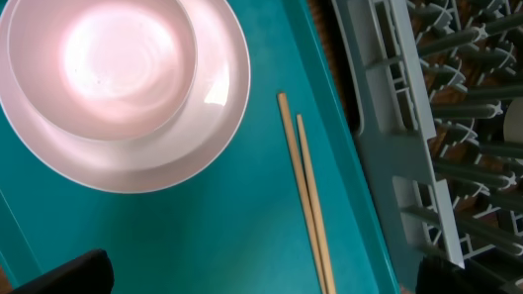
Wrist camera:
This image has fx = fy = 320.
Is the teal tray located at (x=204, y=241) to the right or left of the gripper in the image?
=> left
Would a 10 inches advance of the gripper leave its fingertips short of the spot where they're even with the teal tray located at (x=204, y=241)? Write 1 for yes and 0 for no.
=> 0
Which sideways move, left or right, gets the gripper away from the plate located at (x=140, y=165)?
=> right
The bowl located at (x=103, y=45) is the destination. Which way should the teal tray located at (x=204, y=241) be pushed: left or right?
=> left
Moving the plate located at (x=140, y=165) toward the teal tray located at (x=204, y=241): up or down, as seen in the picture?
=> down
